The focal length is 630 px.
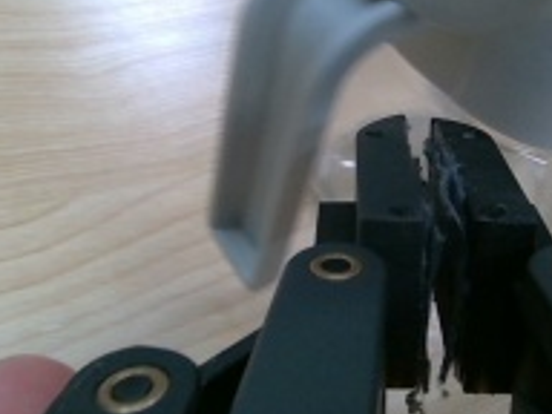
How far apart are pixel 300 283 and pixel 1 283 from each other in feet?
0.359

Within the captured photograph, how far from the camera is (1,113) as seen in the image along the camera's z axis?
191 millimetres

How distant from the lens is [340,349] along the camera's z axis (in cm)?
6.2

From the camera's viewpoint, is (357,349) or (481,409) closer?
(357,349)

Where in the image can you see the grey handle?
(271, 119)

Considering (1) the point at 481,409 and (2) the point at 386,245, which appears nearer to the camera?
(2) the point at 386,245

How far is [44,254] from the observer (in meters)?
0.164

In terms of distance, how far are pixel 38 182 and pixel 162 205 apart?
33 millimetres

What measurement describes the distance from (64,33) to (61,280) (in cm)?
9.5

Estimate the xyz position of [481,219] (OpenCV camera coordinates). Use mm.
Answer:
(26, 2, 77)

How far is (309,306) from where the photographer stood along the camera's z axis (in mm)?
69

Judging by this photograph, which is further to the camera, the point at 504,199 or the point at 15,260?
the point at 15,260

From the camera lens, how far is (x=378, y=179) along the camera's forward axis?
0.090 m

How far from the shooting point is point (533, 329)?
0.229 feet

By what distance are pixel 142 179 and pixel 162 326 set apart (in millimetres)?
45

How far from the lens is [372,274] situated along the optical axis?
0.240ft

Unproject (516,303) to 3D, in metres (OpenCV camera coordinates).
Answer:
(0.031, 0.012, 0.078)

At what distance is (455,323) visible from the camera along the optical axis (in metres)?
0.082
